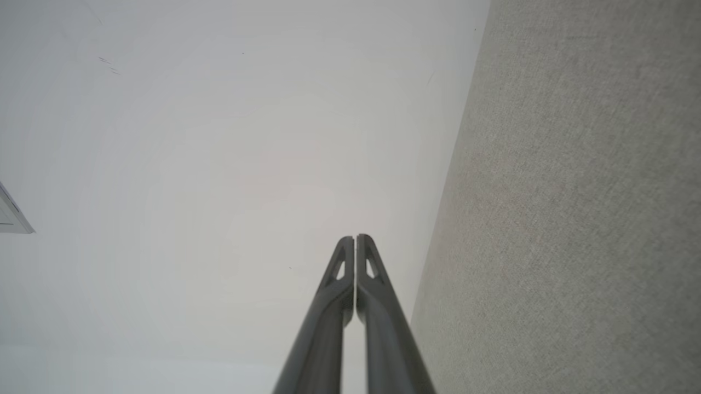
The distance between the lens and point (124, 282) is 649 millimeters.
The distance between the lens and point (464, 167) is 339 millimeters.
The distance between the lens and point (142, 267) is 634 millimeters.
The distance between the lens and point (624, 103) is 135 millimeters.
